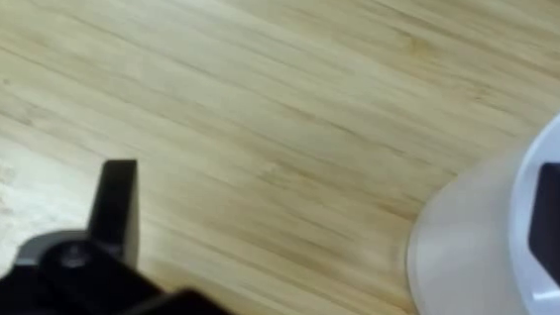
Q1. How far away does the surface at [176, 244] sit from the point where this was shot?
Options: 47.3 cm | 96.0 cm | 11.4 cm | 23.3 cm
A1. 23.3 cm

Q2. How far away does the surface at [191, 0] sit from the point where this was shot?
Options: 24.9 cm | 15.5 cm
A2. 24.9 cm

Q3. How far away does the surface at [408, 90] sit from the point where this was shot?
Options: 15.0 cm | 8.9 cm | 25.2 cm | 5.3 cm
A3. 25.2 cm

